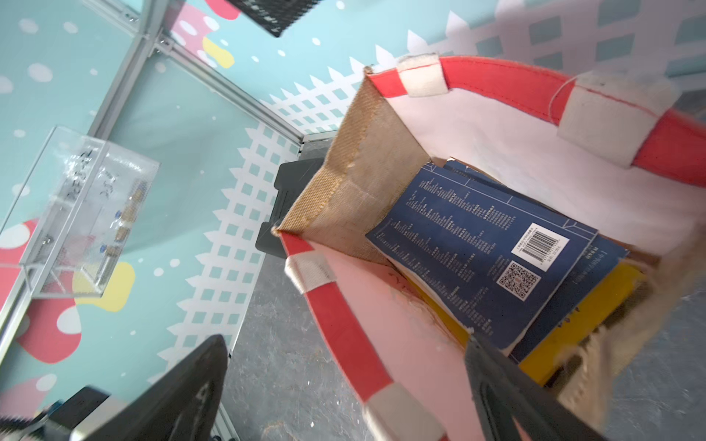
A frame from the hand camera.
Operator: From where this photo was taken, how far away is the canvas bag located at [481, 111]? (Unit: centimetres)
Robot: About 20.2 cm.
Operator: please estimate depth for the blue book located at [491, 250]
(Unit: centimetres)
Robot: About 24.5 cm.
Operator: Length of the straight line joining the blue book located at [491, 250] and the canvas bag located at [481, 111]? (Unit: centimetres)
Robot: About 12.4 cm.
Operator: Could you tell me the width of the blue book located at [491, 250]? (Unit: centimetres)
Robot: About 12.6 cm.
